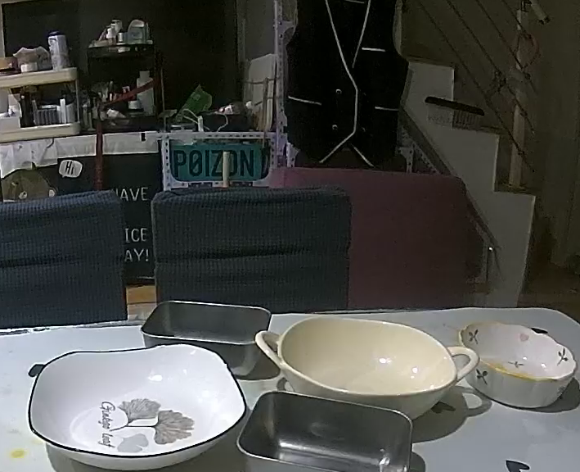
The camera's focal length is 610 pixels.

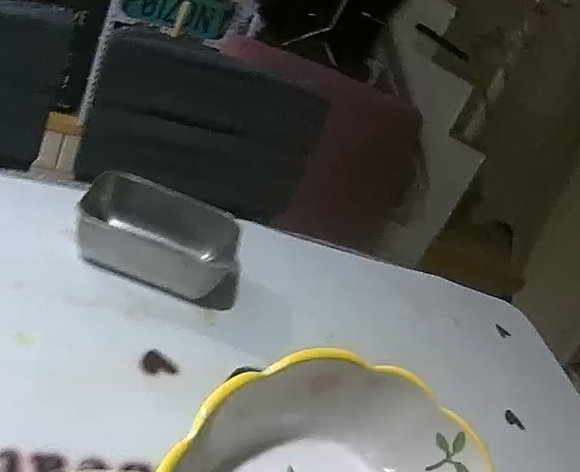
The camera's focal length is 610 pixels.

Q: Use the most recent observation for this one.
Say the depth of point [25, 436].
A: Approx. 1.0 feet.
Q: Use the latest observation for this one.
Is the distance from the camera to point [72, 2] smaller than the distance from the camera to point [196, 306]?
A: No.
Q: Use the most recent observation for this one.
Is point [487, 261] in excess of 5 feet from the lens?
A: Yes.
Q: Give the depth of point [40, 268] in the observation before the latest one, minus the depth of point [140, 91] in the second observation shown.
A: 0.5 feet.
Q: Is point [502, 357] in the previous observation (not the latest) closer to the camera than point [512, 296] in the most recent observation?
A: Yes.
